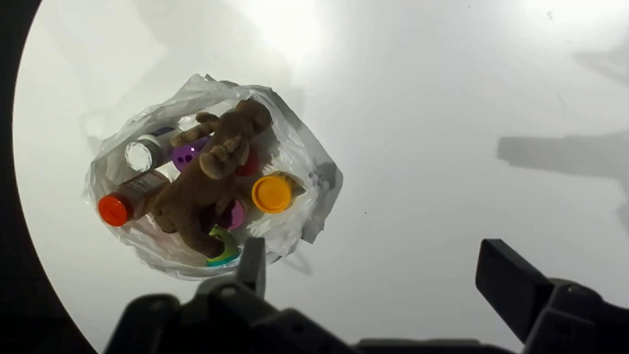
length the white bottle please
6.2 cm.
Edge to edge, how wide is the white bottle?
4.4 cm.
How far does the camera sit from the white bottle?
50.6 cm.
